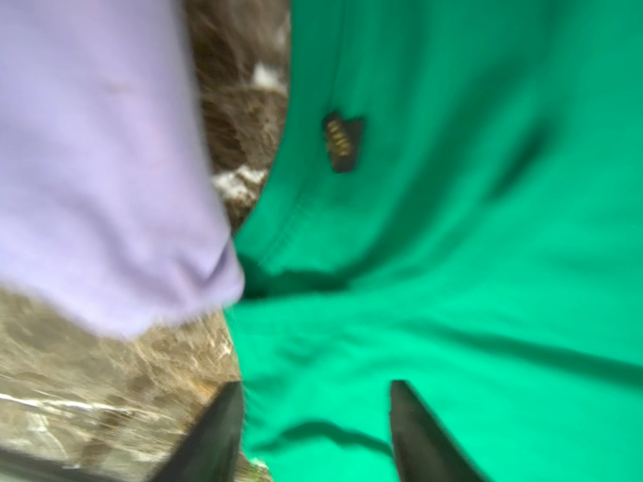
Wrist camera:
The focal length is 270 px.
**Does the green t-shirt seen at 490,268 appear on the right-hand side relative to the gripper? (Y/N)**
Y

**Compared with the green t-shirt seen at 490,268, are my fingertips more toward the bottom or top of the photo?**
bottom

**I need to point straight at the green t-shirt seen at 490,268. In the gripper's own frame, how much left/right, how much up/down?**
0.075 meters right / 0.026 meters up

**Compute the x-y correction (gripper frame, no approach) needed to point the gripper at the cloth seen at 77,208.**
0.072 meters left / 0.059 meters up

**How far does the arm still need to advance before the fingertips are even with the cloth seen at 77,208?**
about 0.015 meters

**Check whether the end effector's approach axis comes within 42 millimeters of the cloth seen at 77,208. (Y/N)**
N

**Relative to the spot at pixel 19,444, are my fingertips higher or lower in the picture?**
higher

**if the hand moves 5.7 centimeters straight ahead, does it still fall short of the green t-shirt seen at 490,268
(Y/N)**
N

